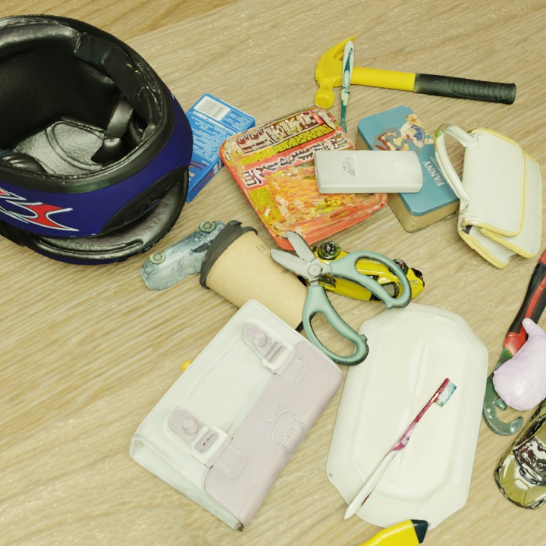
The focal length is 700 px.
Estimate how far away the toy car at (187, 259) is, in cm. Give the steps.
Opposite edges: (141, 278), (224, 225)
Physical size parallel to the image plane ≈ 12.0 cm
Apparent size = √((224 - 141)² + (278 - 225)²) = 98 px
Depth = focal length · physical size / apparent size = 700 · 12.0 / 98 = 85.7 cm
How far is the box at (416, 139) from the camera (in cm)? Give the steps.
Opposite edges: (380, 112), (437, 222)
Physical size parallel to the image plane ≈ 16.7 cm
Apparent size = √((437 - 380)² + (222 - 112)²) = 124 px
Depth = focal length · physical size / apparent size = 700 · 16.7 / 124 = 94.3 cm
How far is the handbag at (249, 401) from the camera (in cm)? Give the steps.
Opposite edges: (294, 330), (180, 493)
Physical size parallel to the image plane ≈ 20.9 cm
Apparent size = √((294 - 180)² + (493 - 330)²) = 199 px
Depth = focal length · physical size / apparent size = 700 · 20.9 / 199 = 73.5 cm
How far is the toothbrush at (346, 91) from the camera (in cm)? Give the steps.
Opposite edges: (349, 40), (342, 128)
Physical size parallel to the image plane ≈ 12.5 cm
Apparent size = √((349 - 342)² + (128 - 40)²) = 88 px
Depth = focal length · physical size / apparent size = 700 · 12.5 / 88 = 99.4 cm
